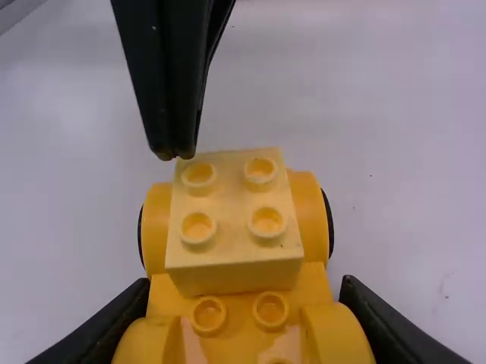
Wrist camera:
Query: If you're looking at the pale yellow block at <233, 262> in the image and want to look at the yellow car next, which way do you shift your gaze, right or left?
Result: right
Query: If the pale yellow block at <233, 262> is pushed straight away from the yellow car, which way does the pale yellow block at <233, 262> slide in the image, right or left?
Result: left
